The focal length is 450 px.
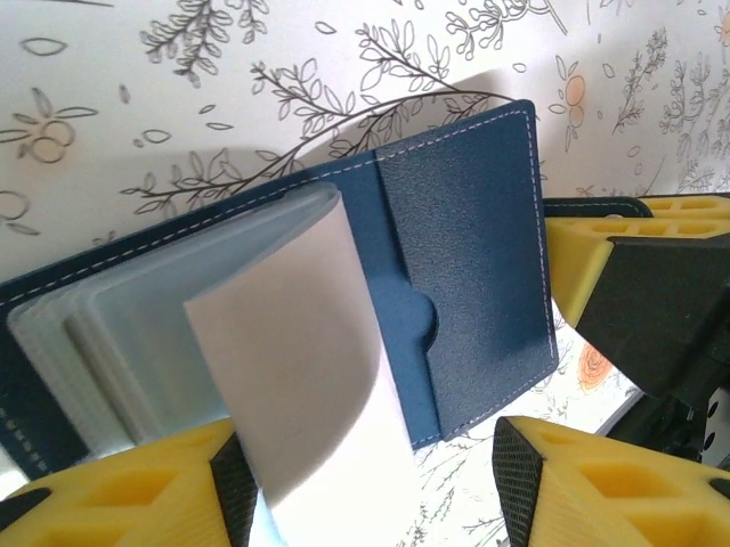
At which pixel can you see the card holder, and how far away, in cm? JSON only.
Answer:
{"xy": [468, 262], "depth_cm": 13.9}

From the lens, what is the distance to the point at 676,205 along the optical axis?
15.5cm

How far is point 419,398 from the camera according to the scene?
14.7 cm

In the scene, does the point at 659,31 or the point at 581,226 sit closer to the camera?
the point at 581,226

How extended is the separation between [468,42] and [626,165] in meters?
0.117

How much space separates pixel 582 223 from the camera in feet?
0.512

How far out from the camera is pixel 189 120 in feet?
0.326

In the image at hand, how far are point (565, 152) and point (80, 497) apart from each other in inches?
7.37

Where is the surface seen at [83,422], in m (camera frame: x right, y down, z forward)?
(-0.060, 0.031, 0.093)

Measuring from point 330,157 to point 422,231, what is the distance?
1.32 inches

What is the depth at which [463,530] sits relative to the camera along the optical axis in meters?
0.201

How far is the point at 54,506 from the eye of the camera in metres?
0.060

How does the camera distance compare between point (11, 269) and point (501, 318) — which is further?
point (501, 318)

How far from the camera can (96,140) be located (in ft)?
0.296

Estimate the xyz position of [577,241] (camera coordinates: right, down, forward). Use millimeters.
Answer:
(70, -11, 148)

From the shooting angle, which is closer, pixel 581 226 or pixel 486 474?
pixel 581 226

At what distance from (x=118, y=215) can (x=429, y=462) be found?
0.142 metres

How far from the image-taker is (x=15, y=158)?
8.4 cm
